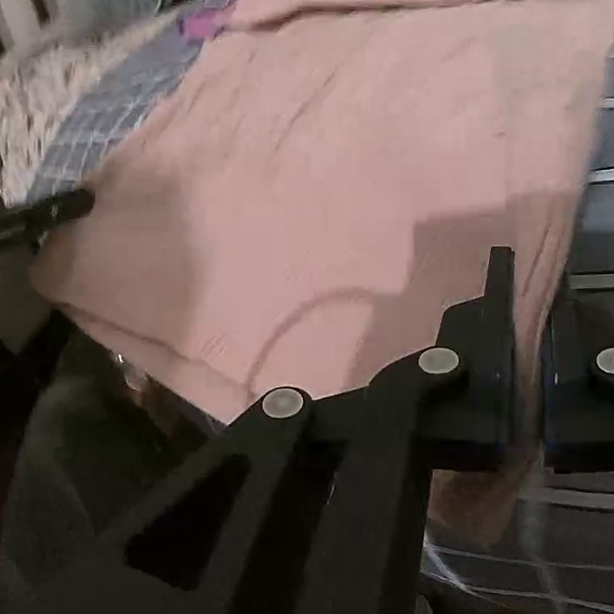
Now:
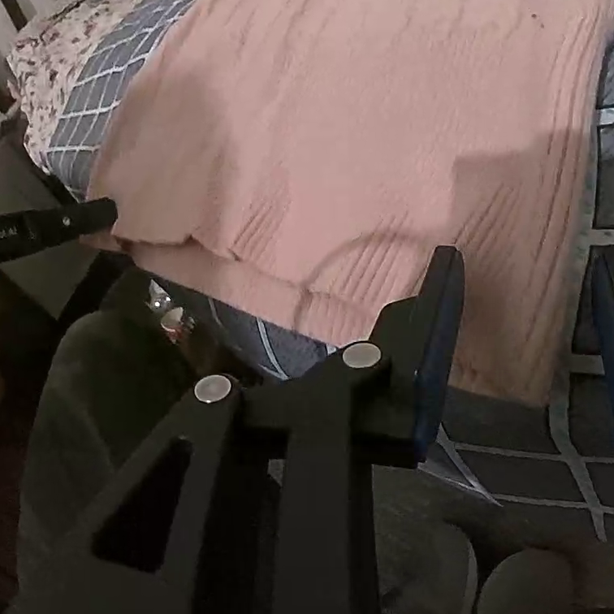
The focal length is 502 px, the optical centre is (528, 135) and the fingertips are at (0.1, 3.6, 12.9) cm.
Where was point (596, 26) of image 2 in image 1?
[568, 188]
